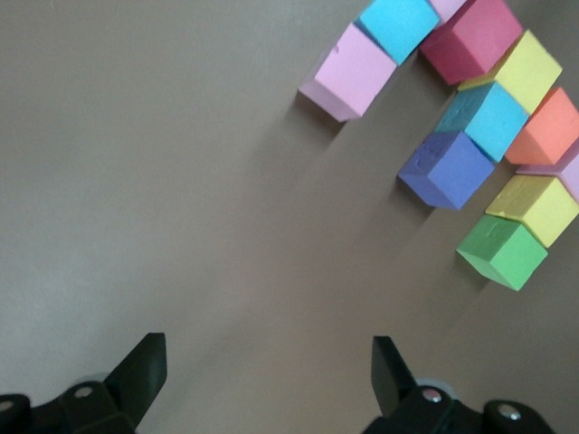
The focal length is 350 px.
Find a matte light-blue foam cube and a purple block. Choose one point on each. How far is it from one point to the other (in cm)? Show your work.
Matte light-blue foam cube: pixel (483, 112), depth ≈ 36.4 cm
Purple block: pixel (447, 169), depth ≈ 36.7 cm
Difference across the image ≈ 7.0 cm
Depth difference = 36.7 − 36.4 = 0.3 cm
Straight-line distance = √(difference across the image² + depth difference²) = √(7.0² + 0.3²) = 7.0 cm
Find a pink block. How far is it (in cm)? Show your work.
Pixel: (350, 74)
Edges: (324, 109), (374, 44)
Apparent size = √((374 − 324)² + (109 − 44)²) = 82 px
Physical size ≈ 7.7 cm
Distance = focal length × physical size ÷ apparent size = 350 × 7.7 ÷ 82 = 32.9 cm
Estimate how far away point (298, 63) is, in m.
0.371
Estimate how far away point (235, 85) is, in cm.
36.1
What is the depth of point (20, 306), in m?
0.354
